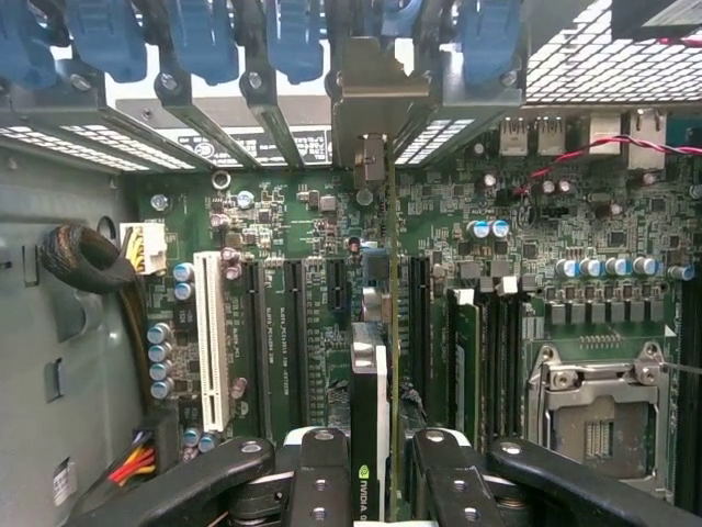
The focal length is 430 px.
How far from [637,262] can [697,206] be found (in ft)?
0.14

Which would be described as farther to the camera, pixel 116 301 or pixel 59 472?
pixel 116 301

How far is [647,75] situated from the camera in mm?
147

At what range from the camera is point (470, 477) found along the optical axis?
0.291ft

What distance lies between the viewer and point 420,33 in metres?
0.10

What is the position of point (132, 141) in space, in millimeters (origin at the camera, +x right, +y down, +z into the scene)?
(-69, -41, 136)

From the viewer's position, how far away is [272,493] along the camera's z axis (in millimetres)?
90

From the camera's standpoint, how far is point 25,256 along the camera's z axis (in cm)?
14.3

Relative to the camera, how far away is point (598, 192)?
8.53 inches

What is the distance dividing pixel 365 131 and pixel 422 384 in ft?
0.45

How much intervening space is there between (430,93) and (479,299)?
0.12 meters

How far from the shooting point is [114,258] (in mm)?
174

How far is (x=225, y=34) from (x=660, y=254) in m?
0.23

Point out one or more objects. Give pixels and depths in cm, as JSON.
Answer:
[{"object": "CPU socket", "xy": [597, 411], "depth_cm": 22.3}, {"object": "motherboard", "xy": [525, 251], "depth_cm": 21.8}, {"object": "gpu", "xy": [377, 406], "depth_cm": 13.1}]

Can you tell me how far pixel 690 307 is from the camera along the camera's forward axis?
22.2 centimetres

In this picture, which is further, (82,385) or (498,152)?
(498,152)

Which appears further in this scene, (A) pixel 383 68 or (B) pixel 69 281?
(B) pixel 69 281

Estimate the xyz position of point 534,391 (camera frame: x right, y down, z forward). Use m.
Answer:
(0.095, 0.063, 0.221)
